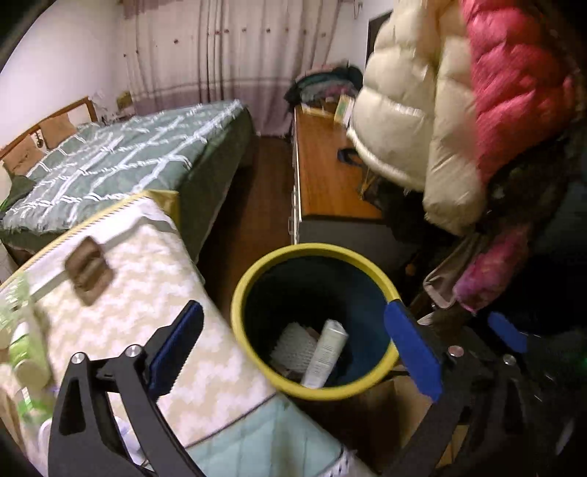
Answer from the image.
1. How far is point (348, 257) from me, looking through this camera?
around 353 mm
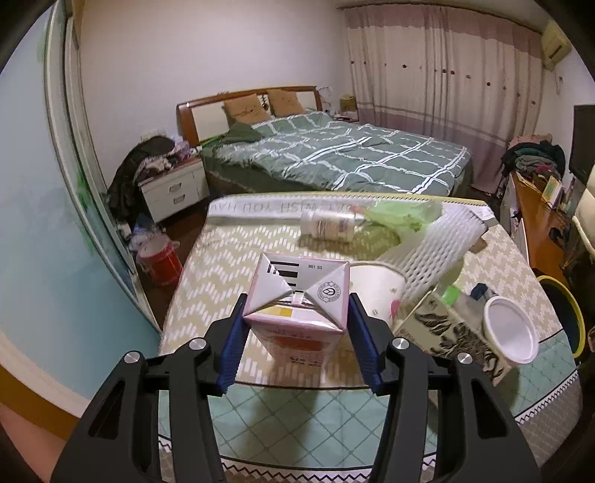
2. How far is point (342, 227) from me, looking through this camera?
around 337 mm
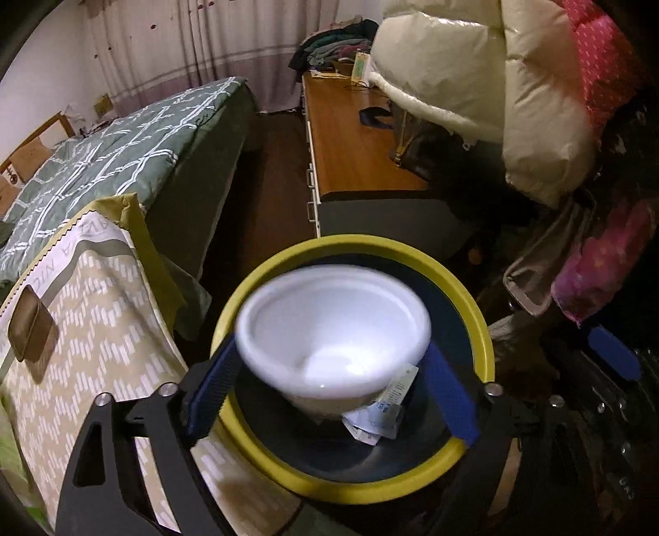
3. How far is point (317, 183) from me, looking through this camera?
around 531 mm
